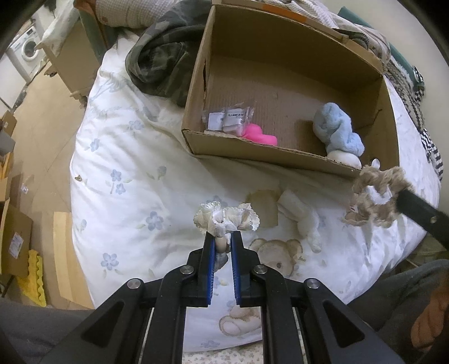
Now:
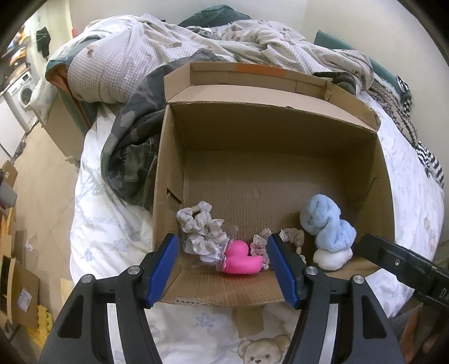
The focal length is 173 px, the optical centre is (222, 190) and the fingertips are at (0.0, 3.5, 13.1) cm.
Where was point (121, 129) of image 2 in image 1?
[155, 31]
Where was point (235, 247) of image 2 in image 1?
[252, 127]
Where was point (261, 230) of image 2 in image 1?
[277, 125]
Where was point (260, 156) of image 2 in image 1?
[280, 70]
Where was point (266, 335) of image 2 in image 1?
[279, 236]
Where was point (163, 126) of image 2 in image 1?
[208, 19]
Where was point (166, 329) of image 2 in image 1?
[170, 216]
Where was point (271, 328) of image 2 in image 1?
[284, 227]
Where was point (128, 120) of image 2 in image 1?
[163, 26]
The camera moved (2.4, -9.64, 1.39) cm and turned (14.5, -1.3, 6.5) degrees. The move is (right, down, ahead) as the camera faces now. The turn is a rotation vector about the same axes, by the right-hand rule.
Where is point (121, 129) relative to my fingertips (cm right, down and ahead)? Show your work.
In image 1: (155, 31)
Lens distortion: too large to triangulate
Estimated depth ≈ 21.1 cm
Right of the camera ≈ -14.9 cm
Down from the camera ≈ -8.9 cm
From the fingertips = (right, down, depth) − fingertips = (-14.9, -8.9, 21.1) − (0.0, 3.5, 13.1) = (-14.9, -12.4, 8.0) cm
Is that point where the fingertips would close? no
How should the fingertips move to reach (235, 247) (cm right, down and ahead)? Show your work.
In image 1: (252, 127)
Lens distortion: too large to triangulate
Estimated depth ≈ 19.8 cm
Right of the camera ≈ 1.6 cm
Down from the camera ≈ 6.8 cm
From the fingertips = (right, down, depth) − fingertips = (1.6, 6.8, 19.8) − (0.0, 3.5, 13.1) = (1.6, 3.3, 6.7) cm
Is that point where the fingertips would close? no
